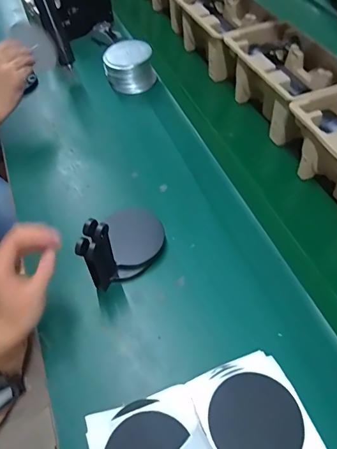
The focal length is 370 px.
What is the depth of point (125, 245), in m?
0.455
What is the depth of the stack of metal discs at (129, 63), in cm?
78.7
